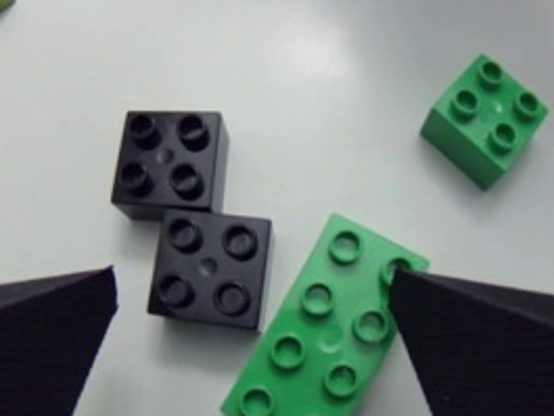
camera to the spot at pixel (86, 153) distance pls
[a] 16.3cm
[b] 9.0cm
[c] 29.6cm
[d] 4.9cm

a

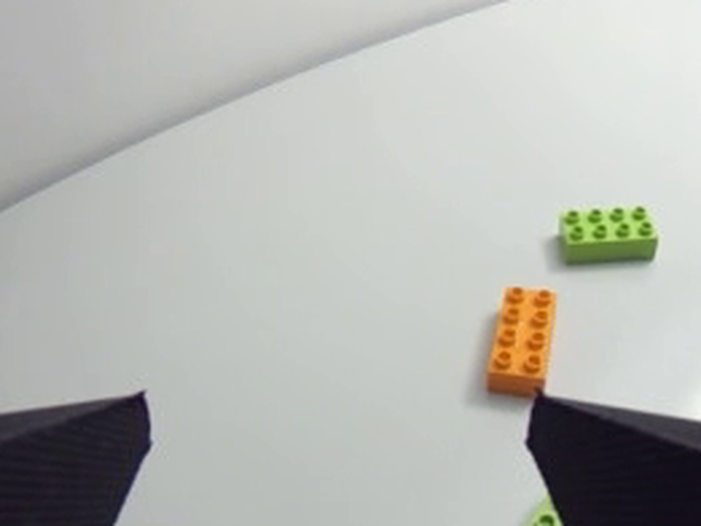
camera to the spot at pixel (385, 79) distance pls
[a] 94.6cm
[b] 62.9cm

b

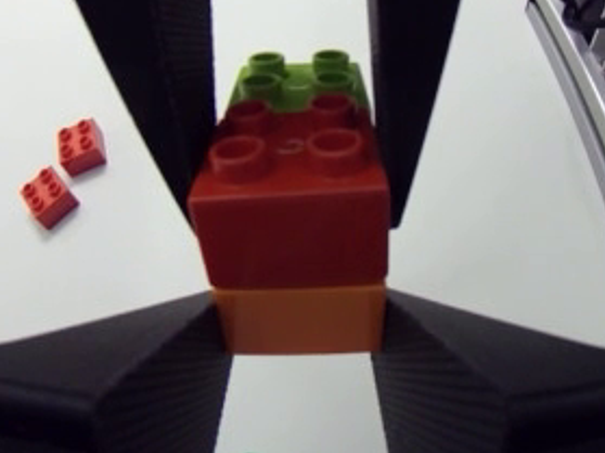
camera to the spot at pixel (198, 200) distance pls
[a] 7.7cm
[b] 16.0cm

a

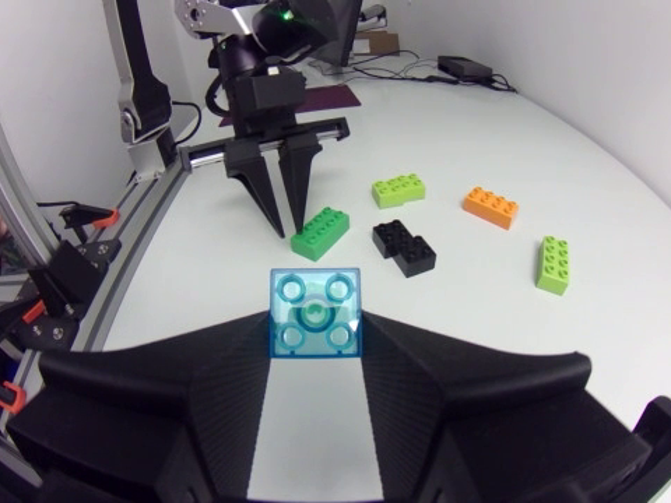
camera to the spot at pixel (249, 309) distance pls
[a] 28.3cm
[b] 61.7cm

a

